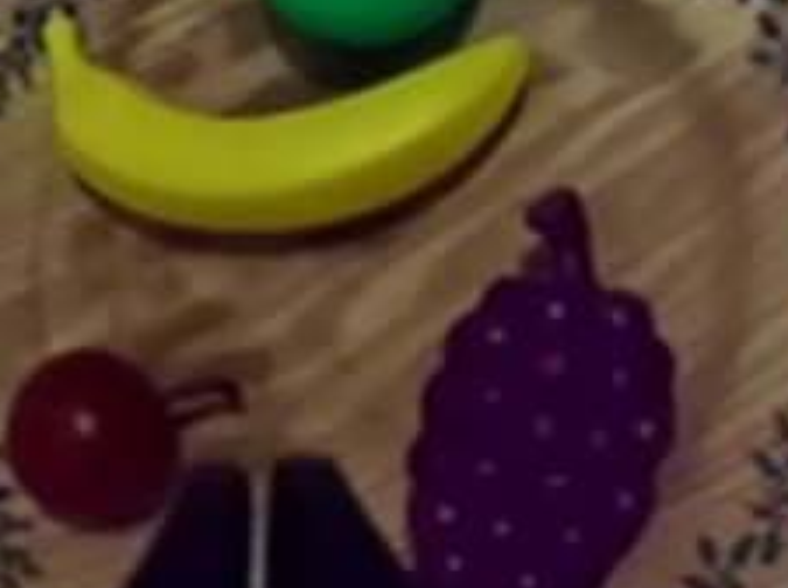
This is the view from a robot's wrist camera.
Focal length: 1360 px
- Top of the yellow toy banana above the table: 39 millimetres
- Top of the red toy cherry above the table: 46 millimetres
